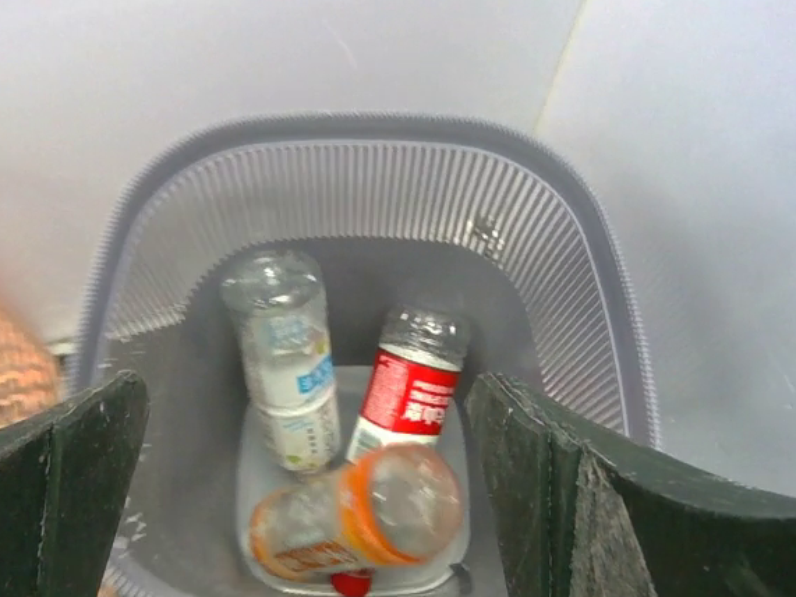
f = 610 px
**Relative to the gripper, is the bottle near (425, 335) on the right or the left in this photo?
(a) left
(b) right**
b

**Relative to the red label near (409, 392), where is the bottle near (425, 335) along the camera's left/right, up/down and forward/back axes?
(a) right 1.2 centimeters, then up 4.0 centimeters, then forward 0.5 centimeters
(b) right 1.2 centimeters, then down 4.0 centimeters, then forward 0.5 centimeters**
a

